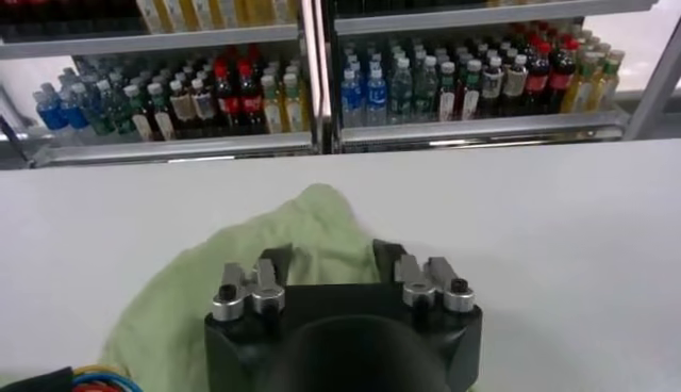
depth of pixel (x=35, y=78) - 1.065 metres
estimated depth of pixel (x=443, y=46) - 0.988 metres
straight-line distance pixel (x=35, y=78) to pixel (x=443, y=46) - 1.236 metres
